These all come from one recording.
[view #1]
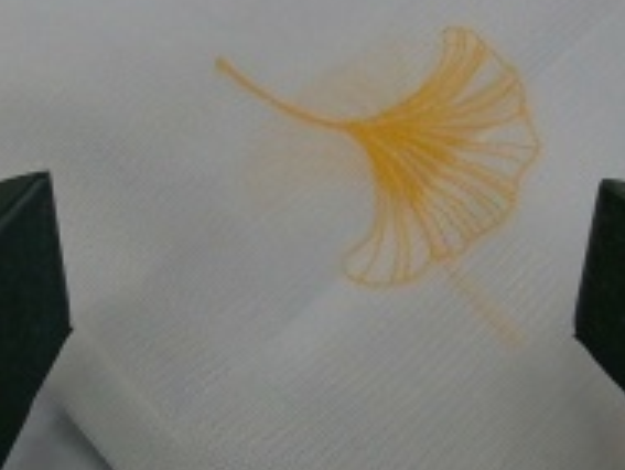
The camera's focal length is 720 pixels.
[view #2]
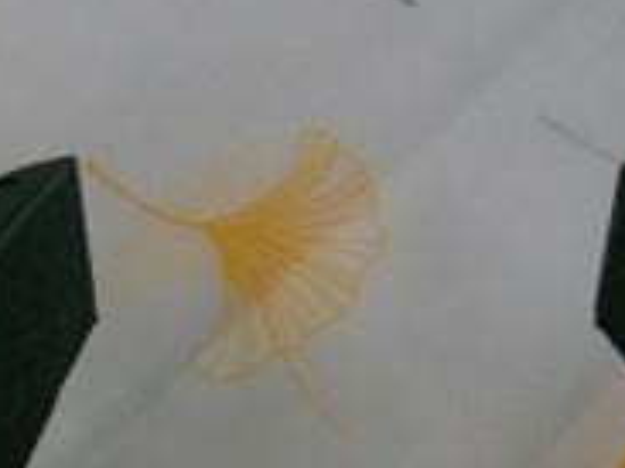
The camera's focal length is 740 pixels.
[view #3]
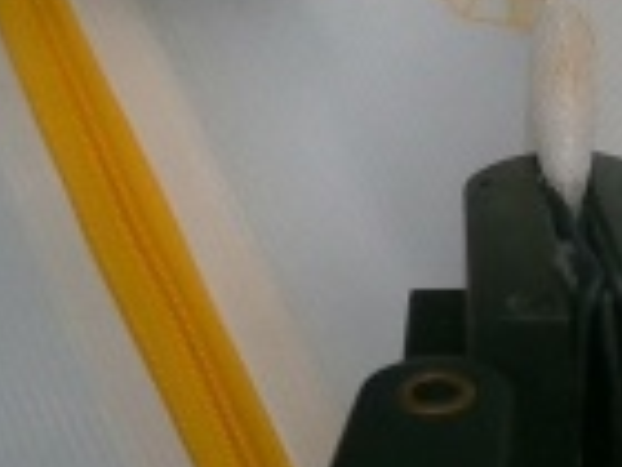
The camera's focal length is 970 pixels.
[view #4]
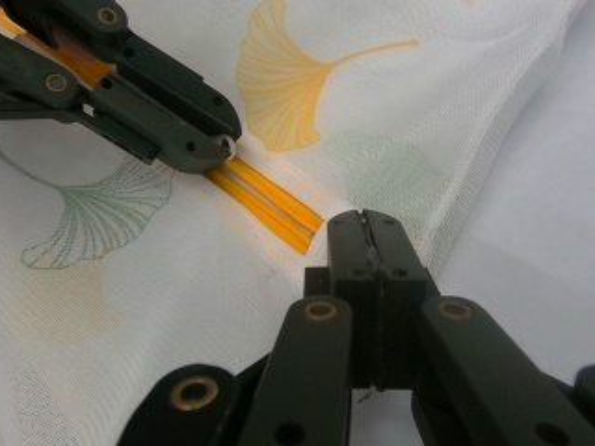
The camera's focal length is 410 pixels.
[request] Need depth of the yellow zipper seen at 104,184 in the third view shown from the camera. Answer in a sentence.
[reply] It's 15.3 cm away.
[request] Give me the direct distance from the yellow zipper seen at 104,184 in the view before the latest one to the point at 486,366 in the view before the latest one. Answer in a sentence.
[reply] It's about 9.2 cm.
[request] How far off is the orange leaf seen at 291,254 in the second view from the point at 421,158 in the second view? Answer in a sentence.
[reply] It's about 3.6 cm.
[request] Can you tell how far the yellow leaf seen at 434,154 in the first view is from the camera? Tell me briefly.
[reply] Looks like 13.3 cm.
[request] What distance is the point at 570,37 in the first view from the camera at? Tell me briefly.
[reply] Looks like 14.6 cm.
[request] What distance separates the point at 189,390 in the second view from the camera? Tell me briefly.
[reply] Estimated at 13.0 cm.
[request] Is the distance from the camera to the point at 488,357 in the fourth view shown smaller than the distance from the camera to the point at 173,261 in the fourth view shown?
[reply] yes
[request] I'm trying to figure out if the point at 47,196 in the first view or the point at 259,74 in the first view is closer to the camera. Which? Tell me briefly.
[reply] The point at 47,196 in the first view, it seems.
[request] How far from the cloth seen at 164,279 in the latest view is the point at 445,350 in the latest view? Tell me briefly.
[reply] roughly 9.9 cm
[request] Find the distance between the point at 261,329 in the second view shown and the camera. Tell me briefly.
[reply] Roughly 13.6 cm.
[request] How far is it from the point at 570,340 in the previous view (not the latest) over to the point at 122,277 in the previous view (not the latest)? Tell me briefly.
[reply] 8.5 cm or so.
